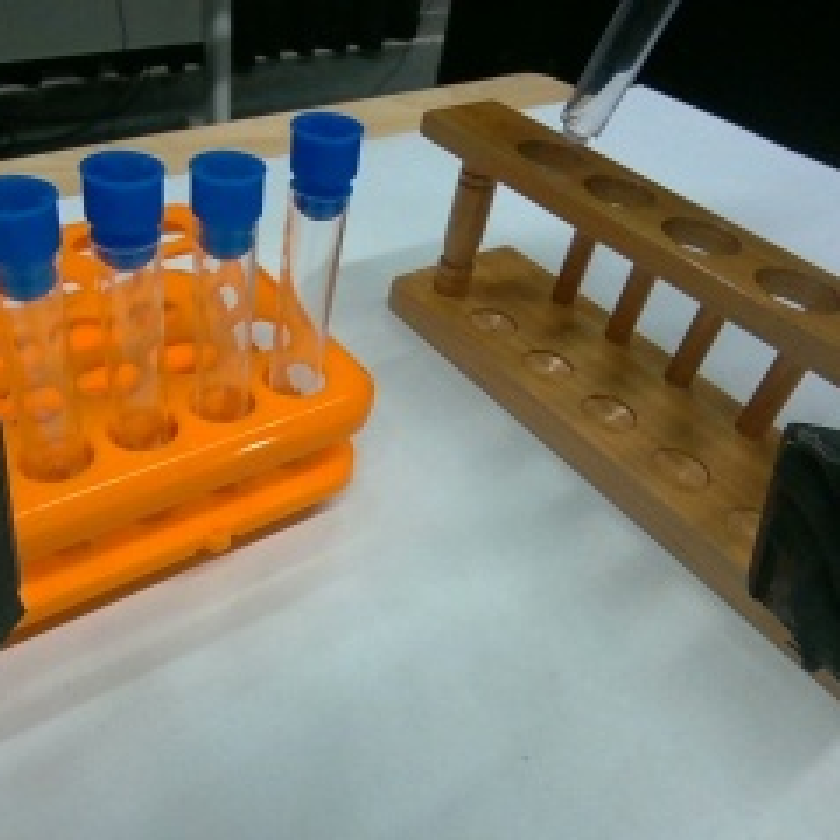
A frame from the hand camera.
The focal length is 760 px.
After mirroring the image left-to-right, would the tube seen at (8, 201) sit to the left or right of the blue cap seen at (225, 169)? right
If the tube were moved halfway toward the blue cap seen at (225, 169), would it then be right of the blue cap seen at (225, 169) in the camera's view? no
